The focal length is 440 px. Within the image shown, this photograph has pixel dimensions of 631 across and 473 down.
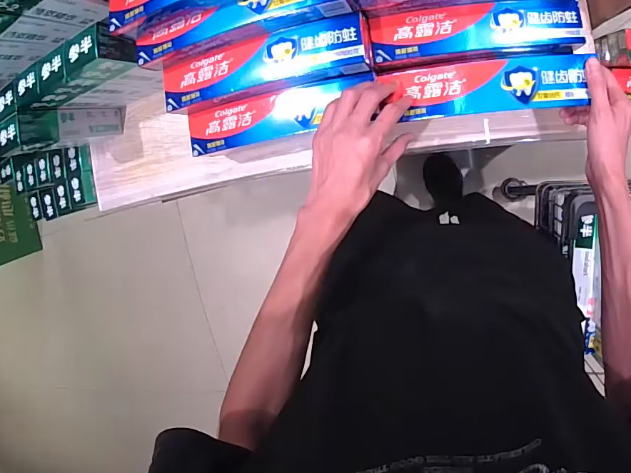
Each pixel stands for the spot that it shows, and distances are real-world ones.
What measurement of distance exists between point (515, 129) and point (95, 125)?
607 millimetres

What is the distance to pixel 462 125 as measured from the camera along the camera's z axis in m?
0.523

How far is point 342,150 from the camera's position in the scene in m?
0.406

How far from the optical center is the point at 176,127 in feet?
2.100

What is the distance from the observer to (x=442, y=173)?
1351 mm

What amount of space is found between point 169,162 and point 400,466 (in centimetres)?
56.7

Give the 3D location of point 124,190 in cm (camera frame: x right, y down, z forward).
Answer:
(-33.0, -8.0, 69.6)

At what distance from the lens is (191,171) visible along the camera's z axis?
642mm

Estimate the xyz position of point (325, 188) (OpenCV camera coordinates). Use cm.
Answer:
(0.9, -4.6, 42.8)

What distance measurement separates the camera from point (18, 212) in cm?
188.4

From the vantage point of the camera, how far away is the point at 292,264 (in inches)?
16.63

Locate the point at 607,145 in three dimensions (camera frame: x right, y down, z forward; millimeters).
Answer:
(278, -96, 353)

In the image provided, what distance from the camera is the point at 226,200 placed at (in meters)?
1.587

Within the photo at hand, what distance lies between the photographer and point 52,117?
1.679 feet
